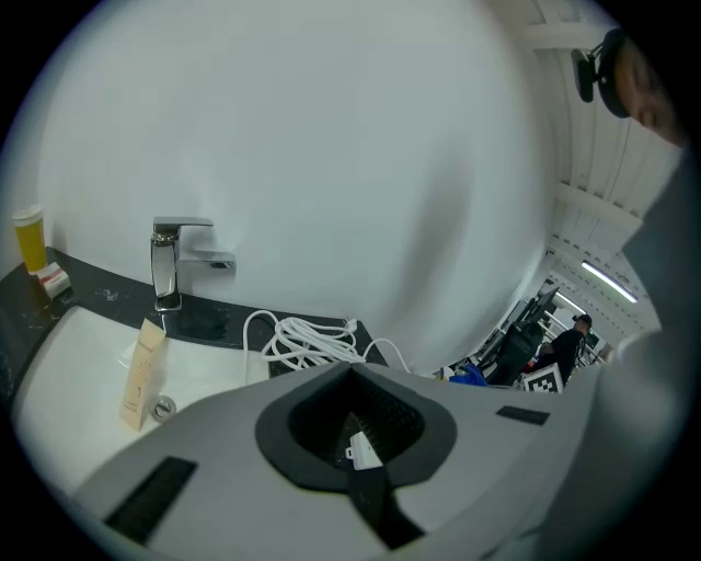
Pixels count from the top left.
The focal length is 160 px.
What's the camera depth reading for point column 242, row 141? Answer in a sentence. It's 21.1 centimeters away.
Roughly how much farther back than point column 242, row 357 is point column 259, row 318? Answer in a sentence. Point column 259, row 318 is farther by 7.9 centimeters.
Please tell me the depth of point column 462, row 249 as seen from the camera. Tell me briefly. Close to 59.8 centimeters.
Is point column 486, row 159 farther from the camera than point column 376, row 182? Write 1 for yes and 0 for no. 1
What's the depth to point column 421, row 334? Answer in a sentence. That's 86.2 centimeters.
